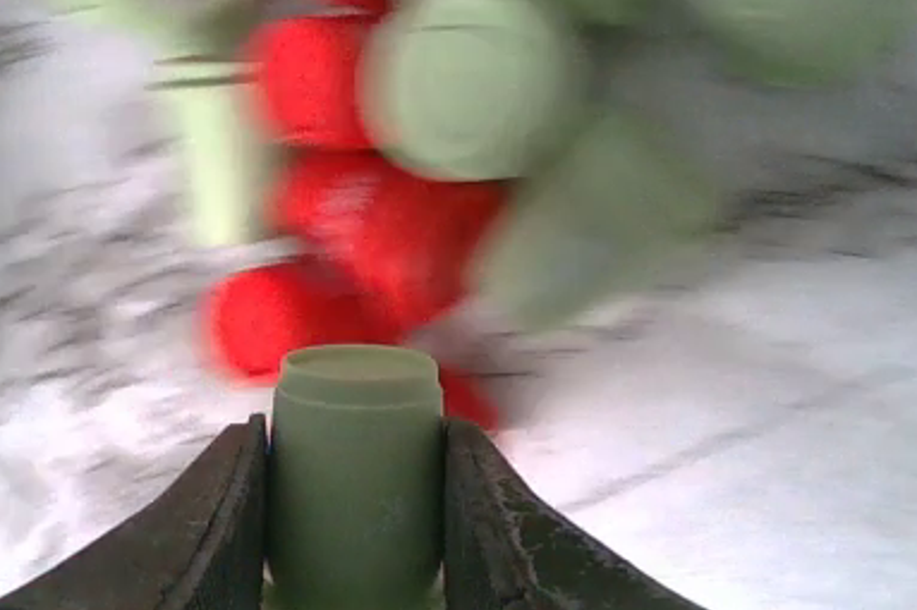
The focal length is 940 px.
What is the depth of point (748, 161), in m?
0.186
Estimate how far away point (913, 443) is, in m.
0.178
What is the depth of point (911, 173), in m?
0.172
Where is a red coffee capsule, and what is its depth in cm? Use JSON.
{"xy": [307, 53], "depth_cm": 18.6}
